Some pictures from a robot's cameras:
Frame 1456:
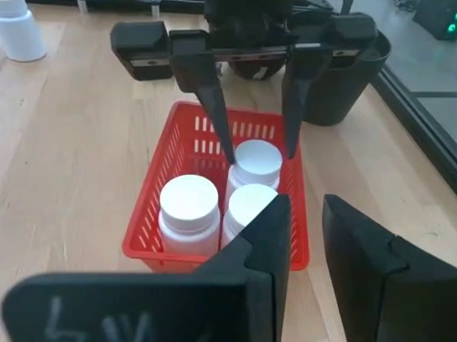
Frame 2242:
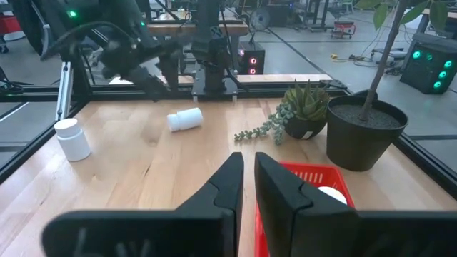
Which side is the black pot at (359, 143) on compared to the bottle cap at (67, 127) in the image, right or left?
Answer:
right
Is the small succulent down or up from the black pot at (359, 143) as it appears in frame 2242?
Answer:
up
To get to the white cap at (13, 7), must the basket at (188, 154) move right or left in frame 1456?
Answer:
left
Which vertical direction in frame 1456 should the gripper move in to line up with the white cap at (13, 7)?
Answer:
up
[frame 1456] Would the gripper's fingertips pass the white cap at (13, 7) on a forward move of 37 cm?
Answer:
yes
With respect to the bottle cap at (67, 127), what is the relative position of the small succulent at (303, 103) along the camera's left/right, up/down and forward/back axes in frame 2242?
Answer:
right by 41.3 cm, up by 4.6 cm, forward by 4.1 cm
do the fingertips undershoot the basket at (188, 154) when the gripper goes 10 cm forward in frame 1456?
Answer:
yes
